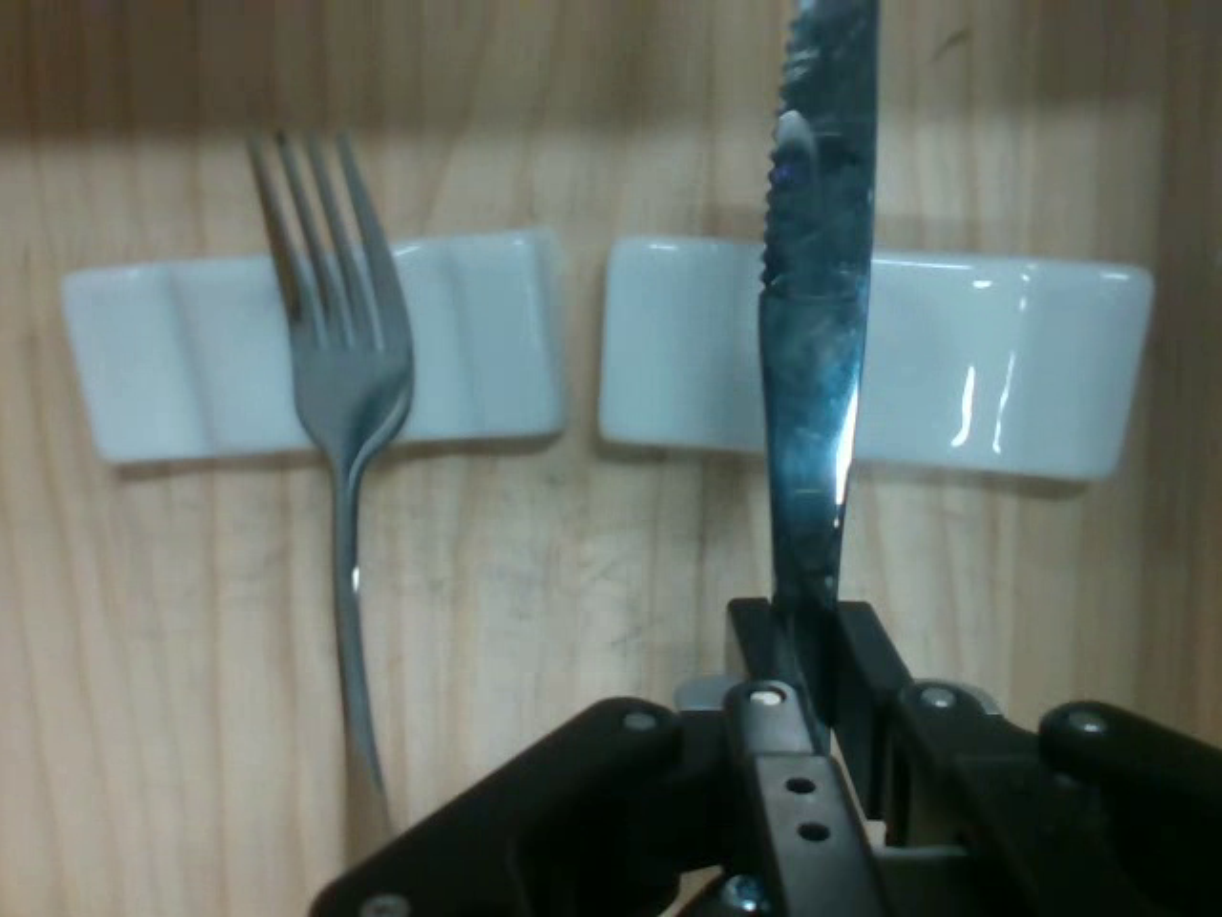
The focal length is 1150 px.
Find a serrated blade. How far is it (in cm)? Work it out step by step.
Location: (821, 195)
Edge pixels: (762, 355), (861, 362)
Size in pixels = √((861 - 762)² + (362 - 355)²) = 99 px
Actual size ≈ 1.4 cm
Distance from the camera = focal length · actual size / size in pixels = 1150 · 1.4 / 99 = 16.3 cm
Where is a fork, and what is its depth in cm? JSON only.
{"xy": [350, 333], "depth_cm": 25.6}
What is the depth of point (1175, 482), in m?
0.255
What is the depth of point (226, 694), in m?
0.283
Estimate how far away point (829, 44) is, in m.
0.163
